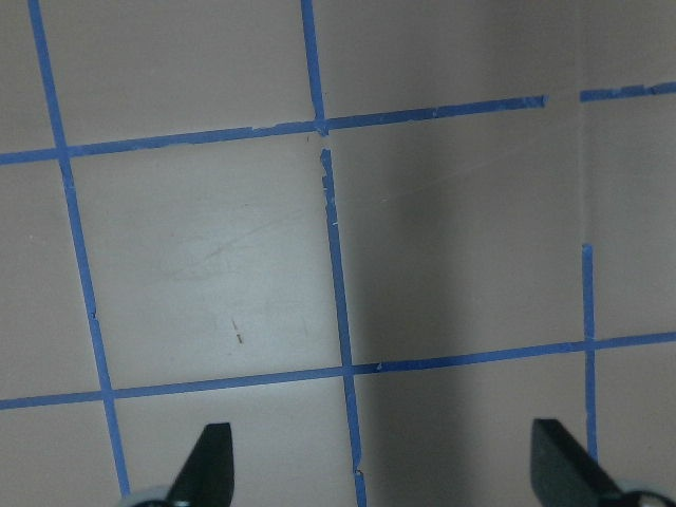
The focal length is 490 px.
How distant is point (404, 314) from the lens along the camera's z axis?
0.478 metres

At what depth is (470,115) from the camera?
447mm

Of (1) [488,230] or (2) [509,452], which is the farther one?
(2) [509,452]

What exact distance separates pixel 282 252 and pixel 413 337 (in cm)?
15.3

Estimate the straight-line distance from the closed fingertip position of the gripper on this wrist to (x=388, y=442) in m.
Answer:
0.367

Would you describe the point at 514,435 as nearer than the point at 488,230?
No

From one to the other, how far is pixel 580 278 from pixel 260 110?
1.123 ft

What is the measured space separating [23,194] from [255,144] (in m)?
0.221

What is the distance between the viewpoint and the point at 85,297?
47.2cm

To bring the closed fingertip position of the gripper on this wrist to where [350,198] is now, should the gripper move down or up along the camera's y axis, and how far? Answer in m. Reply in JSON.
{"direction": "up", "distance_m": 0.111}

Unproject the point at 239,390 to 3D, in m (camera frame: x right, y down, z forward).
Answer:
(-0.102, 0.135, 0.490)

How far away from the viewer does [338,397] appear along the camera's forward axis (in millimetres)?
492

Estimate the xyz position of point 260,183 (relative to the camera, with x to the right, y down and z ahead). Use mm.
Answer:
(-75, -67, 455)

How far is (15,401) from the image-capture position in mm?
490

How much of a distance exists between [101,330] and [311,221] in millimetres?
231

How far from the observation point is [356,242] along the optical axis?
466 millimetres

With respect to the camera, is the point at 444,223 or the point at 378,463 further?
the point at 378,463

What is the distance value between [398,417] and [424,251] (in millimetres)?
172

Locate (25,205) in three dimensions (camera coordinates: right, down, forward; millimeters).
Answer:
(-294, -47, 456)

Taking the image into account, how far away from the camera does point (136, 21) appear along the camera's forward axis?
0.430 metres

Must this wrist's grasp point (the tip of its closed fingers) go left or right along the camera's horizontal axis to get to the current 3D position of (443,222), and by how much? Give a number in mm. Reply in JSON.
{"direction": "right", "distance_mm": 84}

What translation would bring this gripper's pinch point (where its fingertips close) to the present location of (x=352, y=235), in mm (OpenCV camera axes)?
(-2, -77, 304)

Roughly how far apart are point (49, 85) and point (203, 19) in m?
0.152

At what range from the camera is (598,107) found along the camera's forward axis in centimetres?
44.6

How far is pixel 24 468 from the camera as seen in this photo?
1.647ft
